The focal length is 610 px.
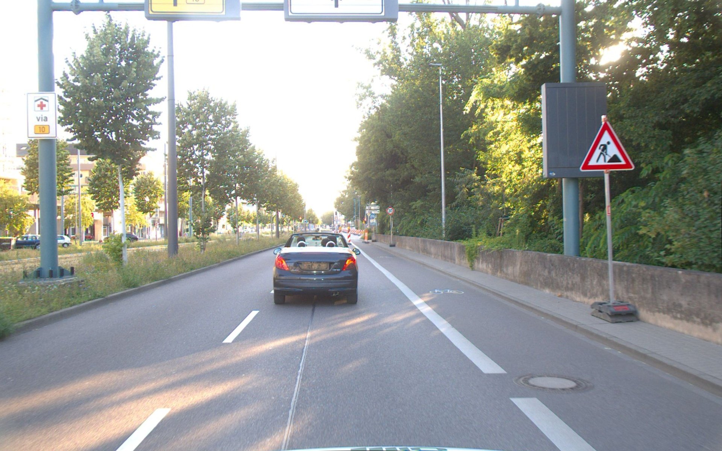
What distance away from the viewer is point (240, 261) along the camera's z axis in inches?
1079

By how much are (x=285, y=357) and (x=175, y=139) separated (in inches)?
664

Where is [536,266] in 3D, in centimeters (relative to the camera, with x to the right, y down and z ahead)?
(386, 97, 1383)

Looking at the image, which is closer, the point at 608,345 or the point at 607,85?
the point at 608,345

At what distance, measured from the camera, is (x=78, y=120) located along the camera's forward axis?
1648 cm

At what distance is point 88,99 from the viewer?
16.3 metres

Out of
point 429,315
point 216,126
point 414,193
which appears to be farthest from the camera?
point 414,193

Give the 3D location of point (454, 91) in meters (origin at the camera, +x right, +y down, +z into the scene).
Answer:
(4.47, -6.36, 31.17)

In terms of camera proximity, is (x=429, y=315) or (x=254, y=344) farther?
(x=429, y=315)

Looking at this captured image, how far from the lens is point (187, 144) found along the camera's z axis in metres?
26.1

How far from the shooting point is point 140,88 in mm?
16635

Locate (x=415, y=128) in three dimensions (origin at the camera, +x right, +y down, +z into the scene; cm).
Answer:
(245, -446, 3047)

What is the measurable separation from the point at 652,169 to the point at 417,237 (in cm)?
2310

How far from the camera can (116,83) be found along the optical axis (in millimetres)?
16835

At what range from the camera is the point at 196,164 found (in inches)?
1059

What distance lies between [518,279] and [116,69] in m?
11.8

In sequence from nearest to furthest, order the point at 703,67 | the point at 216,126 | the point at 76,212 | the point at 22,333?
the point at 22,333 < the point at 703,67 < the point at 216,126 < the point at 76,212

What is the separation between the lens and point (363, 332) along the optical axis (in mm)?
8865

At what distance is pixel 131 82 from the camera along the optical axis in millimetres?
16355

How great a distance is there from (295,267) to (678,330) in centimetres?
638

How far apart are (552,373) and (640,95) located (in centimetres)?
923

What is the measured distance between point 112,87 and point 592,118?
527 inches

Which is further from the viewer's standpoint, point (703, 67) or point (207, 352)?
point (703, 67)
